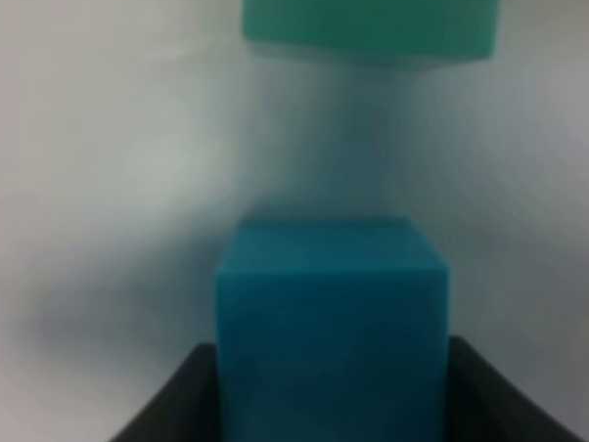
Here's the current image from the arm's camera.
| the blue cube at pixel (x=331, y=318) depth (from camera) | 0.107 m |
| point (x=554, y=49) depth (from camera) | 0.131 m |
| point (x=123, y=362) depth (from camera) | 0.143 m |
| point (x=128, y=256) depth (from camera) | 0.138 m |
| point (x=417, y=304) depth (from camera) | 0.108 m |
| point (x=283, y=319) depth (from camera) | 0.106 m |
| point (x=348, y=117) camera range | 0.133 m |
